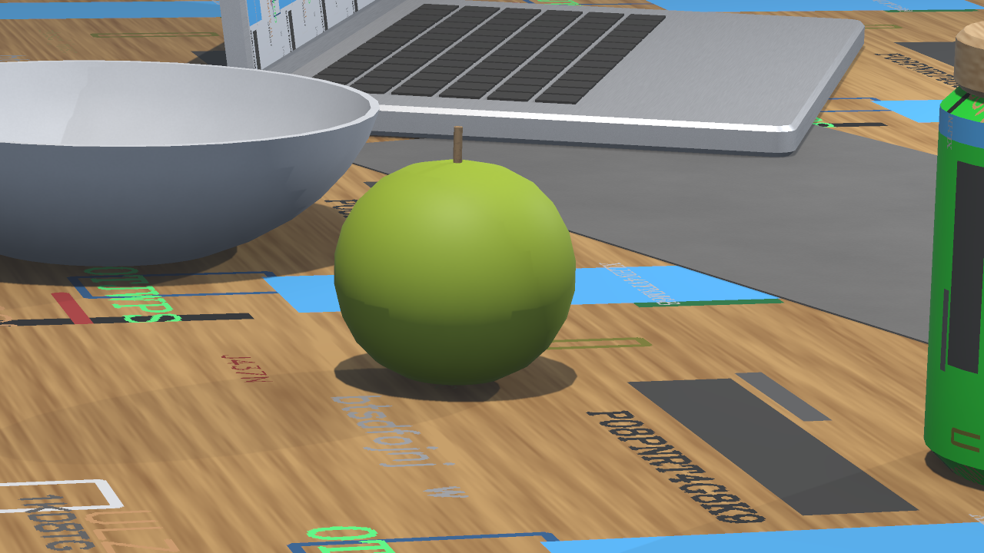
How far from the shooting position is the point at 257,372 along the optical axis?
1.166m

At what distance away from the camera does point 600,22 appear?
1810 mm

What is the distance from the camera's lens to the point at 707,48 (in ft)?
5.727

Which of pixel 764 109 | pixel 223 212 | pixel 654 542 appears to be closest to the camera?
pixel 654 542

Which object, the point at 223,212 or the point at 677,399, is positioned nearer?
the point at 677,399

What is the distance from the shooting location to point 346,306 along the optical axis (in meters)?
1.144

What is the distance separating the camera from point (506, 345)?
3.718ft

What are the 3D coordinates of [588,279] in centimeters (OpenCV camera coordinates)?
(3.1, 0.1, 131.2)

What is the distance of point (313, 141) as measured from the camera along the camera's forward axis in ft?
4.228

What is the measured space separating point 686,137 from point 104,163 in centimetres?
35.3

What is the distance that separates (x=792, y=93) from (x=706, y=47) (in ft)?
0.419

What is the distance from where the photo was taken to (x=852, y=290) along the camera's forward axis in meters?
1.302

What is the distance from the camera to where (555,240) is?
1139mm

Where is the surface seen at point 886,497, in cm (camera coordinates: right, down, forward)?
(10.1, 5.7, 104.4)

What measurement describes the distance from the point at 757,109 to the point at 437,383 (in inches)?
18.22

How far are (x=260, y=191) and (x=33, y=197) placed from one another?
0.237 ft

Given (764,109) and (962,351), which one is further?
(764,109)

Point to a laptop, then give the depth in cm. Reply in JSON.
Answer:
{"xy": [559, 69], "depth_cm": 166.8}
